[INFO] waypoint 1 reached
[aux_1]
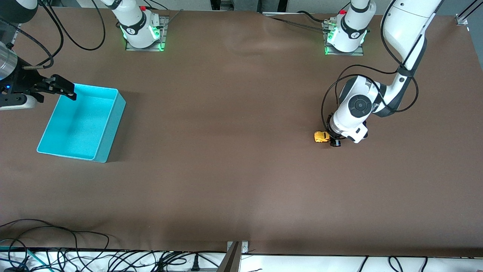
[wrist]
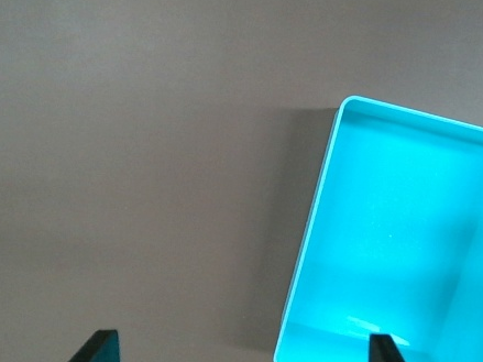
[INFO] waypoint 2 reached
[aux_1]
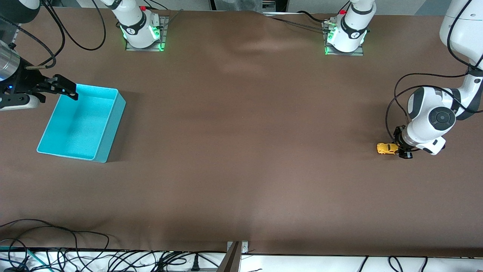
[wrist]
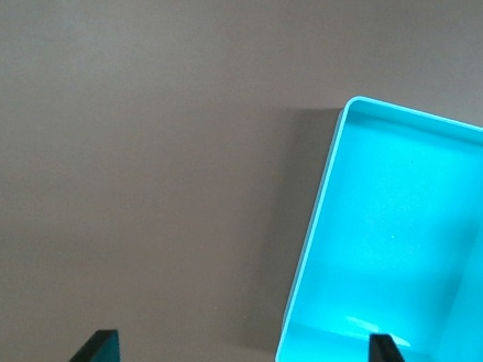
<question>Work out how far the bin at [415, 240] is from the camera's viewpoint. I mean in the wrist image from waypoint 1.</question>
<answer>0.55 metres</answer>
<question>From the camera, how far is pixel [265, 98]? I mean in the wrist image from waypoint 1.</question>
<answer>0.54 metres</answer>
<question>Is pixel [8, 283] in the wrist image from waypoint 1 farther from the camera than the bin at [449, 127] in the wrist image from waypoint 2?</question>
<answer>Yes</answer>
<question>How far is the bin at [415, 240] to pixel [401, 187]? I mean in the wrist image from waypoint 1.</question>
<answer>0.07 metres</answer>
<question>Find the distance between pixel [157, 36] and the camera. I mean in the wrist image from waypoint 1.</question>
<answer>0.54 metres</answer>
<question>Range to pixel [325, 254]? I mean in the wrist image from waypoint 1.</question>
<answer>0.56 metres</answer>
